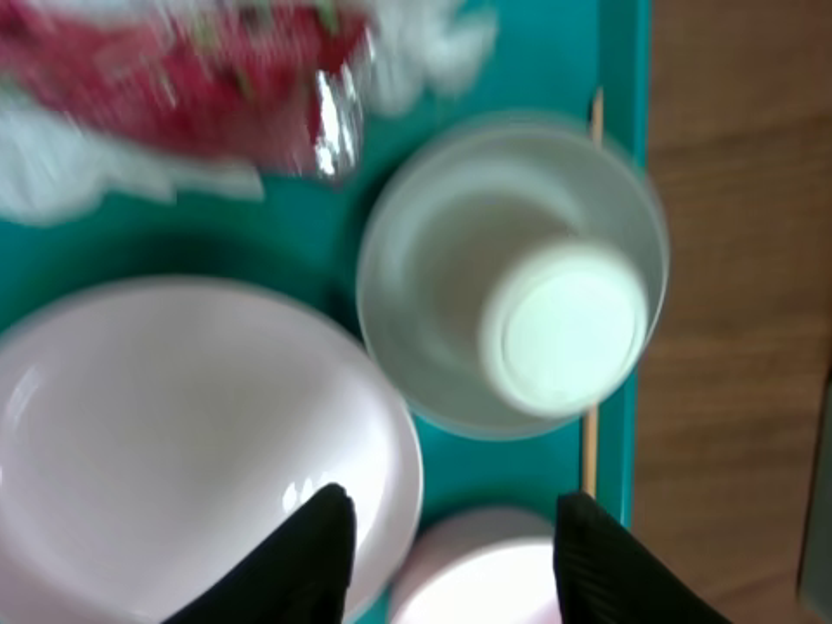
Prompt: If a robot sorting these two by position mixed up its rule and ordered them left-to-right instead of right-to-left, which comes first, the wooden stick near (x=588, y=442) or the red wrapper near (x=143, y=70)?
Response: the red wrapper

Prompt: If the wooden stick near (x=588, y=442) were slid sideways to the nearer side edge of the photo, which edge would it reach, left or right?
Response: right

